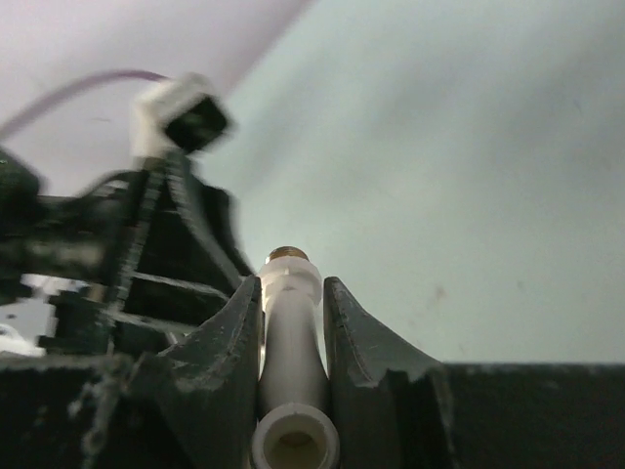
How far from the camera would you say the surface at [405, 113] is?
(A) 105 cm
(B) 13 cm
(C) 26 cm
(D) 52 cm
D
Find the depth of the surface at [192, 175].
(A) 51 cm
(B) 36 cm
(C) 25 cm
C
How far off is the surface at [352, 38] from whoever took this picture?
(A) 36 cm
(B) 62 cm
B
